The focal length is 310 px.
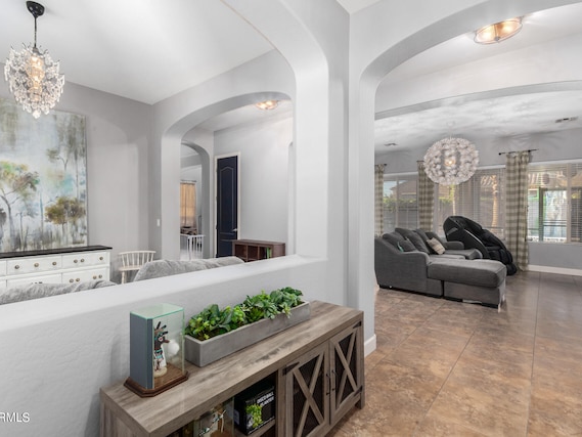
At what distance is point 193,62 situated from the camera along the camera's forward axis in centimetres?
342

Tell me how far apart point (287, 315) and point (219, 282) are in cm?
39

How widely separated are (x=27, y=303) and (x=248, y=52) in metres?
2.95

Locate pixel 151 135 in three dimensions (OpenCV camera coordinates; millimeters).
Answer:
(-2137, -1270, 4770)

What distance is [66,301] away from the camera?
1156 mm

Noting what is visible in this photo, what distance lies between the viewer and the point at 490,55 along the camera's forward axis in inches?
130

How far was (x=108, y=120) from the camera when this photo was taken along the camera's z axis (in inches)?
170

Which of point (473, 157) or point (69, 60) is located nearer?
point (69, 60)

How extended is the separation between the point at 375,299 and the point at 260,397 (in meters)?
3.35

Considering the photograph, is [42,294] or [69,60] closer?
[42,294]

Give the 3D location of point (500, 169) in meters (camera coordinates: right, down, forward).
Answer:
(4.82, -1.13, 7.29)

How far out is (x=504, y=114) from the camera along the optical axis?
5368 mm

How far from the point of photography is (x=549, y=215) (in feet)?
22.3

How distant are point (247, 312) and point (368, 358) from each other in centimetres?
162

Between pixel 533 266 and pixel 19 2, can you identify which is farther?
pixel 533 266

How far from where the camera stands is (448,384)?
89.2 inches

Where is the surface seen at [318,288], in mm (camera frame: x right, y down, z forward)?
(202, 511, 2303)

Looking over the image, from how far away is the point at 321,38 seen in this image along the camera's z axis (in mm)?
2331

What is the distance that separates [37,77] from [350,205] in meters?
2.70

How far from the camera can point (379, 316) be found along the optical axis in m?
3.72

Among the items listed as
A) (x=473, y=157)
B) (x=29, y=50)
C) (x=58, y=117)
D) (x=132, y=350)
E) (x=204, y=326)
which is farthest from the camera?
(x=473, y=157)

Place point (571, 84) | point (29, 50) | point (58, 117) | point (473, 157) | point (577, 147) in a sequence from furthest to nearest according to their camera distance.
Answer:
point (577, 147) > point (473, 157) > point (58, 117) > point (571, 84) > point (29, 50)

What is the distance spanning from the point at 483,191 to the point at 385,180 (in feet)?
8.37
